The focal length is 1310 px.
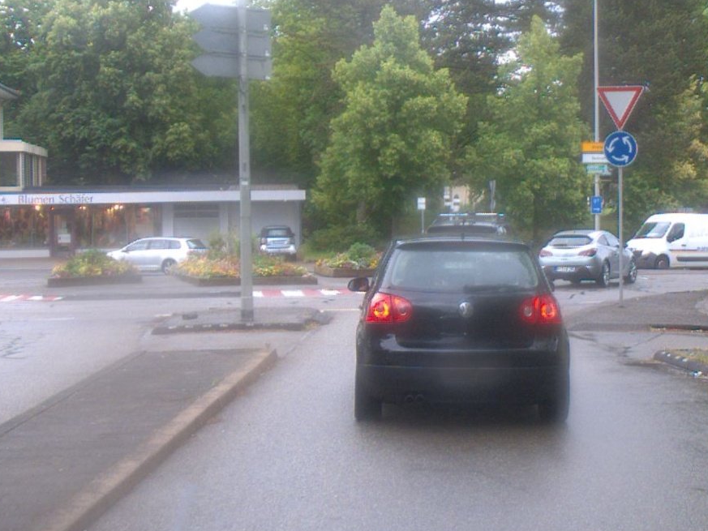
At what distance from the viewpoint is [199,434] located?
9.72 metres

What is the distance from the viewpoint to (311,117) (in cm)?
7236

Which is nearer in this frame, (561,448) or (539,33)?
(561,448)

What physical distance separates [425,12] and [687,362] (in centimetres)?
5716

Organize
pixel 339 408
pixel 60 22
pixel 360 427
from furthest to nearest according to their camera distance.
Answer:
pixel 60 22 → pixel 339 408 → pixel 360 427

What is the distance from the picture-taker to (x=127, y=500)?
7.35m

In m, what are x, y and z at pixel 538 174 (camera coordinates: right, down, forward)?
(8.46, -3.97, 59.48)

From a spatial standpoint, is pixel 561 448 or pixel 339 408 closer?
pixel 561 448

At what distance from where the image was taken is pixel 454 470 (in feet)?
27.4

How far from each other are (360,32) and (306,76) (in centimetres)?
896

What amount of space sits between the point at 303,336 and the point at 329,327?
154cm

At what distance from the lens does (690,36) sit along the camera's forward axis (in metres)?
68.2

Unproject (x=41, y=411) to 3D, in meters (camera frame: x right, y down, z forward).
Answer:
(-2.42, 1.08, 10.38)

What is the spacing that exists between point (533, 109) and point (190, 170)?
26.9 metres

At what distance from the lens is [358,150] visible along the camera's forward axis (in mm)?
57261

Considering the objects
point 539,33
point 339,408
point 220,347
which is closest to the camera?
point 339,408

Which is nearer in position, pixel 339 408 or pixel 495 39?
pixel 339 408

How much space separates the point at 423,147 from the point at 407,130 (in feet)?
4.39

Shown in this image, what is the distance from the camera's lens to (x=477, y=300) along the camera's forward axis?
9.77 meters

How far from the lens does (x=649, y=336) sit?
18.1 meters

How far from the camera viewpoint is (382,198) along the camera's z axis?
5808cm

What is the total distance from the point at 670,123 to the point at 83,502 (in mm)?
61457

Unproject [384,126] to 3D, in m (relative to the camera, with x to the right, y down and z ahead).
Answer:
(1.31, -5.77, 56.95)
